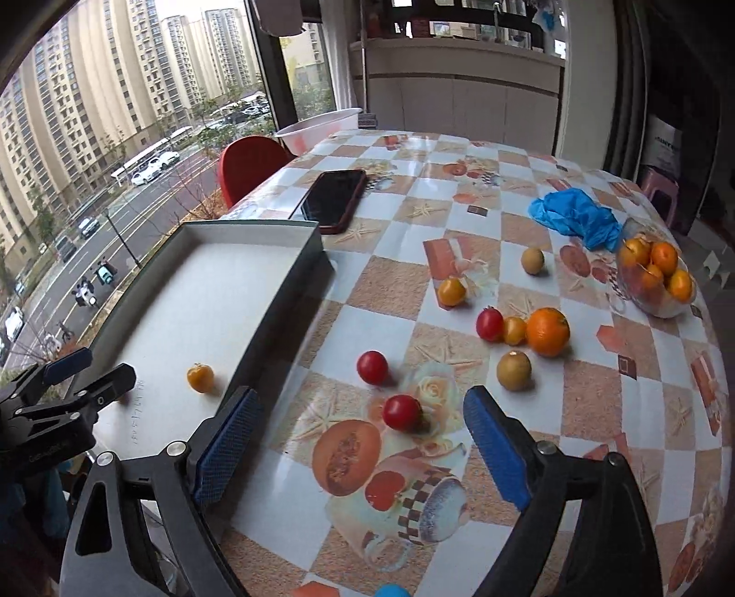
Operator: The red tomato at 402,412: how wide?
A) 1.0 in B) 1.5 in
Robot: A
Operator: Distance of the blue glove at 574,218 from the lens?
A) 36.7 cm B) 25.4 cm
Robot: B
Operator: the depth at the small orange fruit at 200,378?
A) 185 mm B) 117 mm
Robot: A
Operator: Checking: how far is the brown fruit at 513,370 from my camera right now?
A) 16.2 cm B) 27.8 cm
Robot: A
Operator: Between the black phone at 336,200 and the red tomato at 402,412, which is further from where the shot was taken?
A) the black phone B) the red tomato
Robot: A
